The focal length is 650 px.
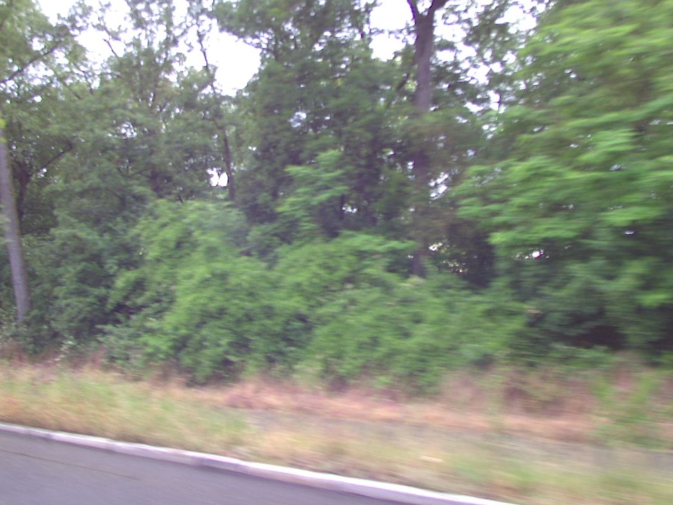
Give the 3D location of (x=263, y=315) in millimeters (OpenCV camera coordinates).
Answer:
(-1686, 1407, 14733)

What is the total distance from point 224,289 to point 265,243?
4618mm

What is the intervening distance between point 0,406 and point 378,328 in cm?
721

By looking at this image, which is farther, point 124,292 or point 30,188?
point 30,188

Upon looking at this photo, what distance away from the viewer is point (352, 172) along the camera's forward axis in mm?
19508

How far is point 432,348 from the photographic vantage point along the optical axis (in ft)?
39.7

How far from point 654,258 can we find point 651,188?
68.9 inches

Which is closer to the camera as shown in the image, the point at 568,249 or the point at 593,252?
the point at 593,252

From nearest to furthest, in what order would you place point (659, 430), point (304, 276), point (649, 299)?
point (659, 430)
point (649, 299)
point (304, 276)

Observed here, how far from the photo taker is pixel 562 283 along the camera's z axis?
11.8 meters

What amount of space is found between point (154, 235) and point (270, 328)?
464 centimetres

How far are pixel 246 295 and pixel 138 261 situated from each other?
19.3 feet

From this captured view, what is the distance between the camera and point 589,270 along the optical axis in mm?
10511

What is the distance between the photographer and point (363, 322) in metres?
13.2

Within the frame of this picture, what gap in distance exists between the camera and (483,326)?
475 inches

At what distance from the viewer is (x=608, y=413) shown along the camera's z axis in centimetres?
1010

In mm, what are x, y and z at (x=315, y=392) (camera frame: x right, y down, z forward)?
(-440, 2727, 12901)

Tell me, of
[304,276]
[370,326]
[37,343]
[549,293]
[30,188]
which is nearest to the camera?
[549,293]

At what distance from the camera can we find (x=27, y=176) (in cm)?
2945

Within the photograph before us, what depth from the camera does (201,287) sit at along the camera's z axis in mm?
14391

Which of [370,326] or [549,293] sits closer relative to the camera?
[549,293]

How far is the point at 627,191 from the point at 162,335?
10146mm

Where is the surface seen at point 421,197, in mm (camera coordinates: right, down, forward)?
(2338, -1480, 18906)
